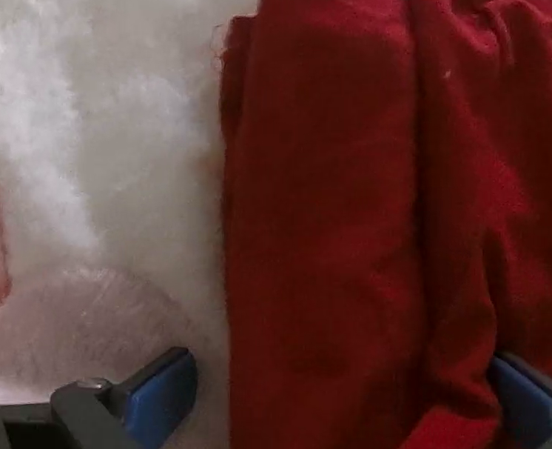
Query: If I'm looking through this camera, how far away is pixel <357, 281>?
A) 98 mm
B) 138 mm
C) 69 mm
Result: B) 138 mm
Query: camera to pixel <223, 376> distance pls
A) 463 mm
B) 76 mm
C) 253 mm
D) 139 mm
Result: D) 139 mm
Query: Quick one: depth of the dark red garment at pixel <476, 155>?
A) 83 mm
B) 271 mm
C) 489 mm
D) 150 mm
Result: D) 150 mm
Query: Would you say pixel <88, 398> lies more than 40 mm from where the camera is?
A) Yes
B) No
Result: A) Yes
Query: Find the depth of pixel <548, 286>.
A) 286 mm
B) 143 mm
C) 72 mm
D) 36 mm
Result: B) 143 mm
